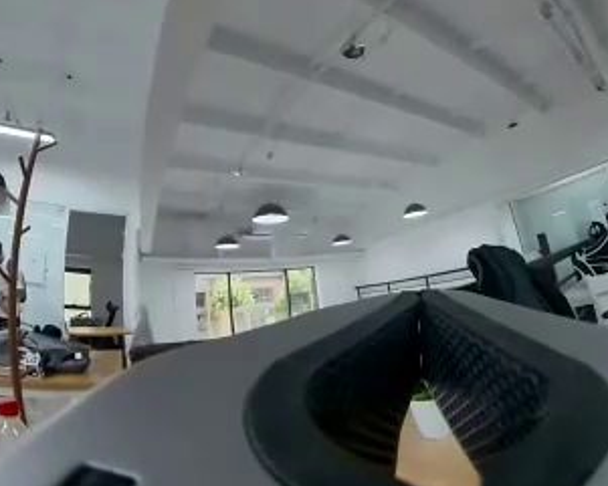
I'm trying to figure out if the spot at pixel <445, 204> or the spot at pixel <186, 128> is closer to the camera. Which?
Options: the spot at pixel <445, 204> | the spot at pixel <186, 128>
the spot at pixel <186, 128>
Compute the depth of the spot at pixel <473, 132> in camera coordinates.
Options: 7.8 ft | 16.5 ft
16.5 ft
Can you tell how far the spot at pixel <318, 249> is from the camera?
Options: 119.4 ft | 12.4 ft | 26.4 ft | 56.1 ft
26.4 ft
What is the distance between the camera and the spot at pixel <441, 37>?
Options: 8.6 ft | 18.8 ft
8.6 ft
